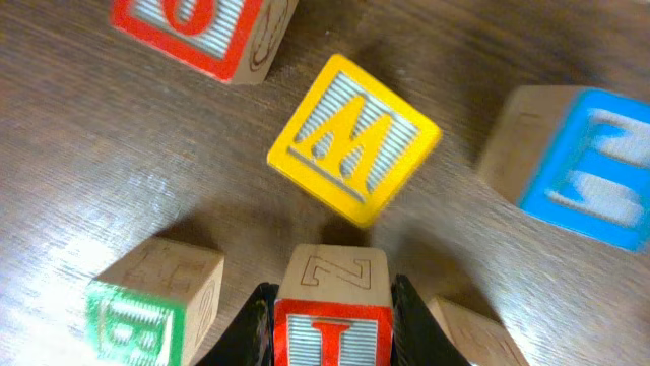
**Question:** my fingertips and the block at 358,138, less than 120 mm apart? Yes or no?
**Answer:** yes

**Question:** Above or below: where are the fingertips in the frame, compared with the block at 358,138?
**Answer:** below

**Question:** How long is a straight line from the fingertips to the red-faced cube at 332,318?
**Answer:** 2.0 cm

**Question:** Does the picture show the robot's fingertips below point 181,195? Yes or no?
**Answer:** yes

